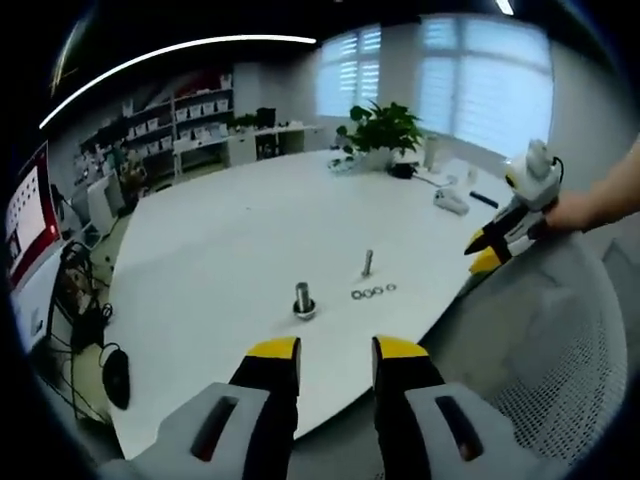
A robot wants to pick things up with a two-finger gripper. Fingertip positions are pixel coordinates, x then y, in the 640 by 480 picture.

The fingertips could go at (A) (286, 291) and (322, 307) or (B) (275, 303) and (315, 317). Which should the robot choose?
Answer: A

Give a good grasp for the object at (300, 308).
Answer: [[290, 301], [316, 299]]

